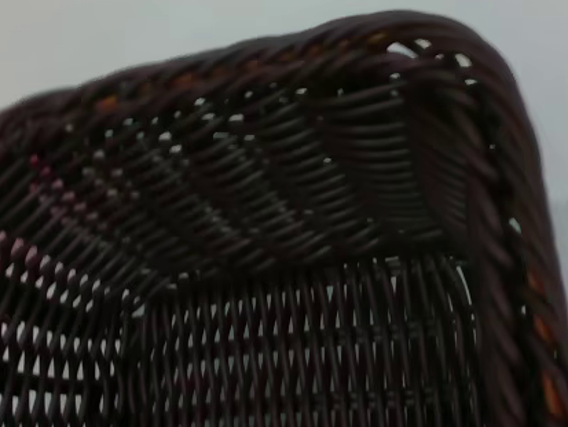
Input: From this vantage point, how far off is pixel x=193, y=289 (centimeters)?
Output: 37.4 cm
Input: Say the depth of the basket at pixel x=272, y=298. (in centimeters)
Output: 35.8 cm
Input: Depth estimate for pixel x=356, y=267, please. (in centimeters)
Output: 35.2 cm
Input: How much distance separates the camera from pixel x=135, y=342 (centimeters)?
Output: 37.6 cm
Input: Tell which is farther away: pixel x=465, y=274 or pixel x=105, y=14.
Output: pixel x=105, y=14
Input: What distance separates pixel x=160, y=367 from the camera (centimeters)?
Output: 36.5 cm
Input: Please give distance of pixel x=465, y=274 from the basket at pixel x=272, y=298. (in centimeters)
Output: 8.2 cm
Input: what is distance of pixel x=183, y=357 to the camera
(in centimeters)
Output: 36.2 cm
